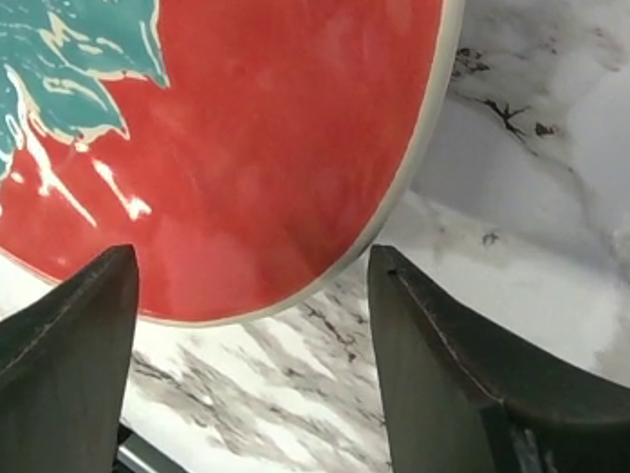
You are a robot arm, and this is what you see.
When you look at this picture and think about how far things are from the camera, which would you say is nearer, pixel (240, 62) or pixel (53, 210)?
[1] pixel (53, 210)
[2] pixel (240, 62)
2
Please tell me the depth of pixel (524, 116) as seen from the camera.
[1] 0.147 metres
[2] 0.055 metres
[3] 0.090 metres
1
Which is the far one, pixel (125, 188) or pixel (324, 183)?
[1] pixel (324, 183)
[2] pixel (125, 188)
2
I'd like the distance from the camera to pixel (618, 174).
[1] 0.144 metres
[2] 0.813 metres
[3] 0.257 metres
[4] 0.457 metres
1
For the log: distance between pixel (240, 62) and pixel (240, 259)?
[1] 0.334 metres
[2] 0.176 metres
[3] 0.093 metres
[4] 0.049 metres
4
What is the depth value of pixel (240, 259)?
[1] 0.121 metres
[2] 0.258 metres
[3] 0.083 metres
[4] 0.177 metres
4
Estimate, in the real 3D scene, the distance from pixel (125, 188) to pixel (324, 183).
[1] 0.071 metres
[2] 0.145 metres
1
